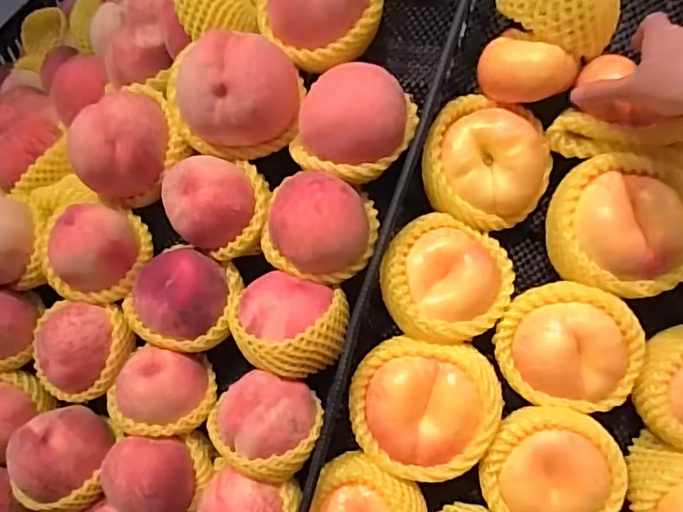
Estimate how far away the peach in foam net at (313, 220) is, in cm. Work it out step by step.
Endpoints: (263, 227), (378, 227)
Physical span ≈ 9.3 cm
Span in the image = 378 - 263 = 115 px
Focal length ≈ 560 px
Distance from the camera = focal length × physical span / span in the image = 560 × 9.3 / 115 = 45.3 cm
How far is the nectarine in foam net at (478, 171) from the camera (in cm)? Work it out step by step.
Endpoints: (483, 96), (484, 231)
Physical span ≈ 11.1 cm
Span in the image = √((484 - 483)² + (231 - 96)²) = 135 px
Distance from the camera = focal length × physical span / span in the image = 560 × 11.1 / 135 = 46.0 cm
